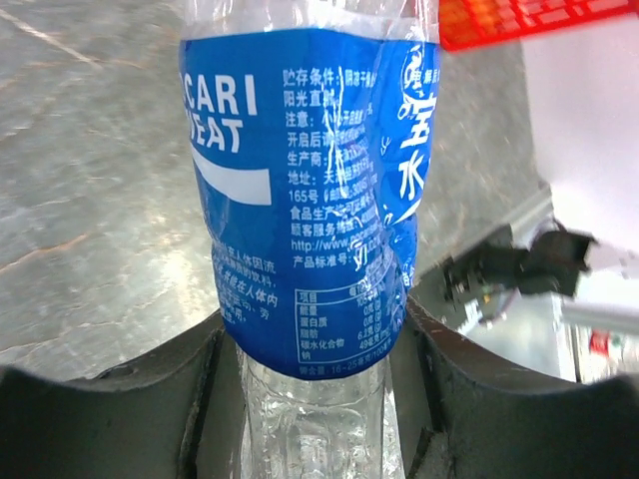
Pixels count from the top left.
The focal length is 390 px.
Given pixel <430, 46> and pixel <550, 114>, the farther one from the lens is pixel <550, 114>.
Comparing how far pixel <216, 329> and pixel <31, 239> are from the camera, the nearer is pixel <216, 329>.
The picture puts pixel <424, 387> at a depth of eight centimetres.
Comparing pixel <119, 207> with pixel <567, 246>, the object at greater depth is pixel <567, 246>.
